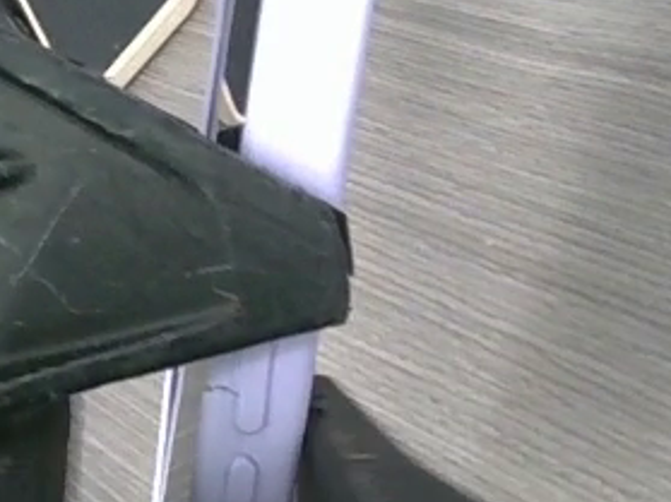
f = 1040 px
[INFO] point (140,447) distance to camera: 39 centimeters
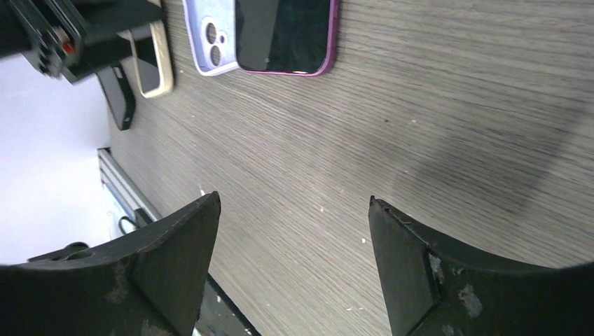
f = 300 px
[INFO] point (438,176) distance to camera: 14 centimeters
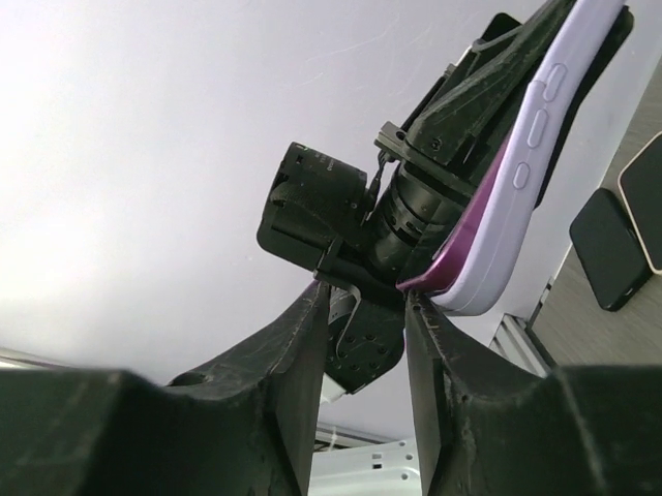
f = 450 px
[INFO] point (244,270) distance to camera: 68 centimeters
